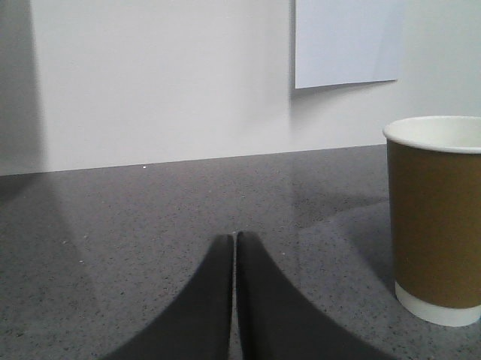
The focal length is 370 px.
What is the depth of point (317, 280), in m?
0.306
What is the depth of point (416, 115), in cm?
65.1
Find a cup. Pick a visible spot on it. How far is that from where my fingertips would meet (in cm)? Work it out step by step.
Where the fingertips would meet: at (232, 256), depth ≈ 12.0 cm
Cup: at (433, 150), depth ≈ 21.9 cm
Ahead = object depth − fingertip depth = 21.9 − 12.0 = 9.9 cm
Right of the fingertips ≈ 11.8 cm
Down from the fingertips ≈ -3.8 cm
Distance = √(ahead² + right² + down²) = √(9.9² + 11.8² + (-3.8)²) = 15.9 cm
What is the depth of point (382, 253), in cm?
33.9
